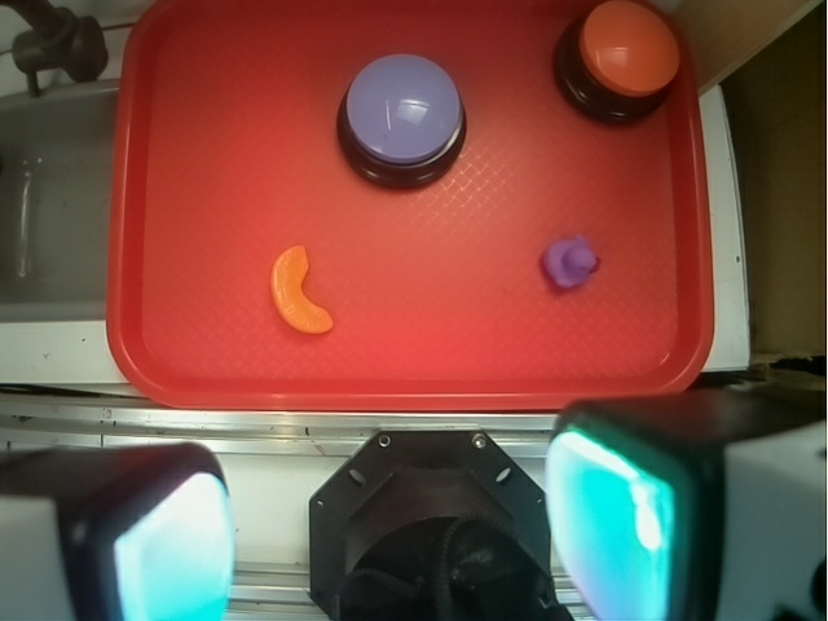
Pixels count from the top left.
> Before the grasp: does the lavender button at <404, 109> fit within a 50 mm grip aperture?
no
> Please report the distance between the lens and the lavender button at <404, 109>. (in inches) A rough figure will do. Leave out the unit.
11
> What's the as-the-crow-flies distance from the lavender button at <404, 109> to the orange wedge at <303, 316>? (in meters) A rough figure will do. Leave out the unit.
0.15
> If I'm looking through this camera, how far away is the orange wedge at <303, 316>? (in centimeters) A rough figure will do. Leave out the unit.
28
